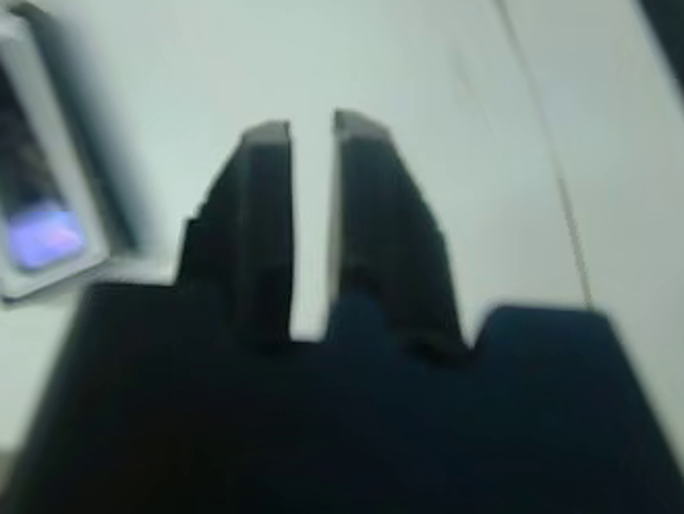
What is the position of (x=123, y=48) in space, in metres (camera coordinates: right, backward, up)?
(-0.089, -0.237, 0.085)

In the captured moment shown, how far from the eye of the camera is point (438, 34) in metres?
0.223

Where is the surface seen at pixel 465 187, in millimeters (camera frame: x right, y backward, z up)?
(45, -223, 25)

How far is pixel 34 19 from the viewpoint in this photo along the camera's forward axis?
0.219 m

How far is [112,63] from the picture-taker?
0.237m

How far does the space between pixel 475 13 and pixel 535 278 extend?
0.099 meters

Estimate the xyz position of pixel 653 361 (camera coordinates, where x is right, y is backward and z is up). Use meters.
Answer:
(0.103, -0.216, -0.034)

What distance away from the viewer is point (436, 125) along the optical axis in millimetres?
224

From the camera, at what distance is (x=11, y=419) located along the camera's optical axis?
241 millimetres

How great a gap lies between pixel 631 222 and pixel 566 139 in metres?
0.035

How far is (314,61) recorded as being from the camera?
22.8 cm

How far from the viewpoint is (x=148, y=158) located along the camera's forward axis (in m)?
0.236

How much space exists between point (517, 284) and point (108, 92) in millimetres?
174

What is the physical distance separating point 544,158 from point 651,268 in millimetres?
51

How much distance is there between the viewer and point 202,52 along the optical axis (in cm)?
23.3

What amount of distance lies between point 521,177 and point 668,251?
53mm

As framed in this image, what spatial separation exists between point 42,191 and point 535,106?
182mm

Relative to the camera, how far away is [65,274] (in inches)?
8.48
